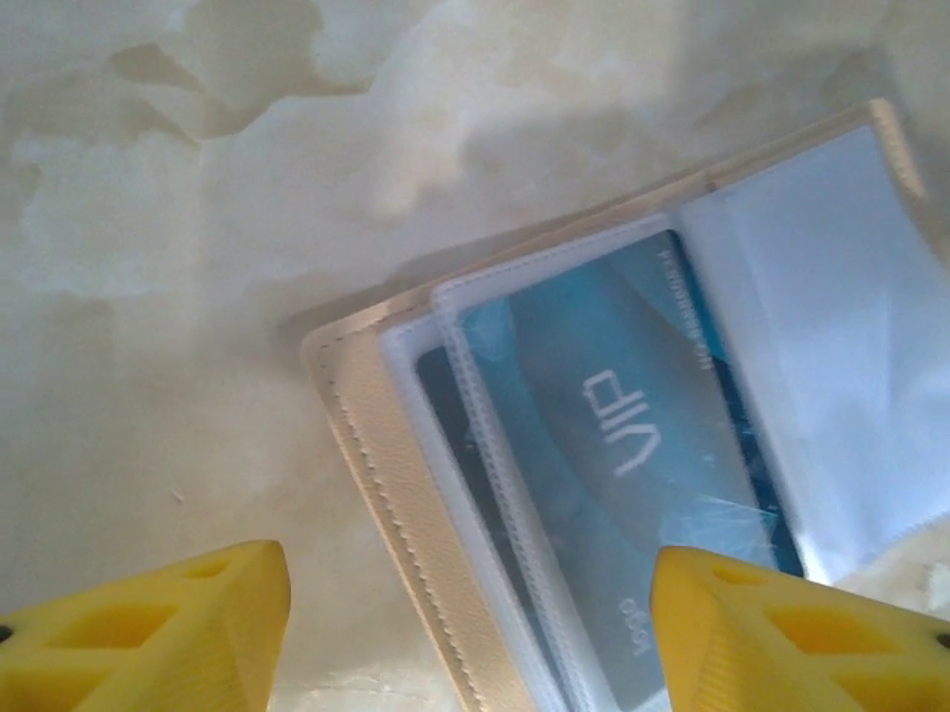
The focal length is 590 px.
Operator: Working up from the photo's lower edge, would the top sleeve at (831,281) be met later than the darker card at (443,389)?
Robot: yes
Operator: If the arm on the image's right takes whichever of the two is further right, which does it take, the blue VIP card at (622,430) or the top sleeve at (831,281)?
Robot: the top sleeve
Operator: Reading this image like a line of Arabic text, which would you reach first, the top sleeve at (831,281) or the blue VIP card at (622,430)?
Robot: the top sleeve
